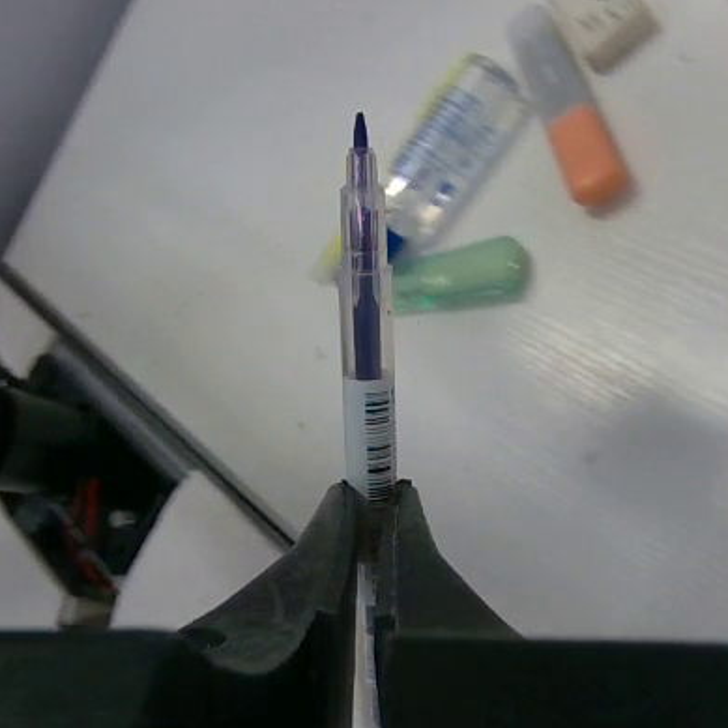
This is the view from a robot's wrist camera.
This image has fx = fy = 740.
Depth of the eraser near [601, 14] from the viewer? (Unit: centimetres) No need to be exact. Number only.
33

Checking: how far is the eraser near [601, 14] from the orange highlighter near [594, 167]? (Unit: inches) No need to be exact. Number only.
3

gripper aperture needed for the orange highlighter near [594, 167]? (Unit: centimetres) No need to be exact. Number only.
2

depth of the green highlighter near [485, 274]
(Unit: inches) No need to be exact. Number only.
13

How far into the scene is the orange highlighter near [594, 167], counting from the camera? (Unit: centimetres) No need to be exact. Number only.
31

